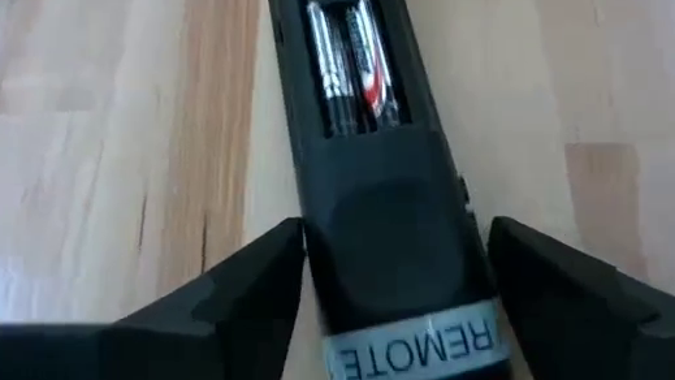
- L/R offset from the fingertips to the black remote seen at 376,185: left 0.006 m
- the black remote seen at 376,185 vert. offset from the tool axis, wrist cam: up 0.019 m
